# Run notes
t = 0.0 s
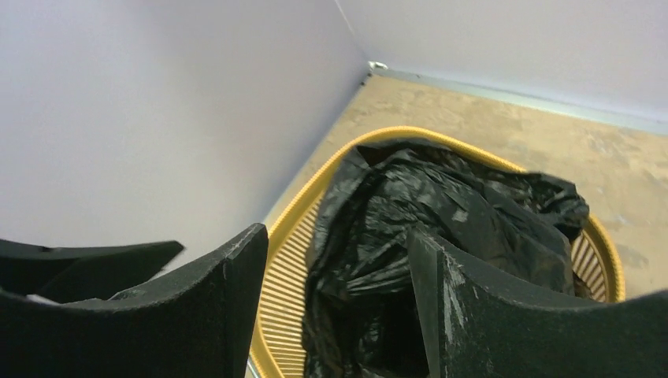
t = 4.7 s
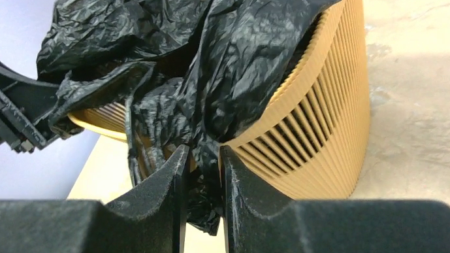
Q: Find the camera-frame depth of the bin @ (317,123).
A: Approximately 202 mm
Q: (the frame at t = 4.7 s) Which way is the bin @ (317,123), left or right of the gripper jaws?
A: Right
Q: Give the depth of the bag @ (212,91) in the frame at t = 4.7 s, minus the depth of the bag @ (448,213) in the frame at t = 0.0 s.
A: -66 mm
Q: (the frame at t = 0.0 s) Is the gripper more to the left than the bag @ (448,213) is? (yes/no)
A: Yes
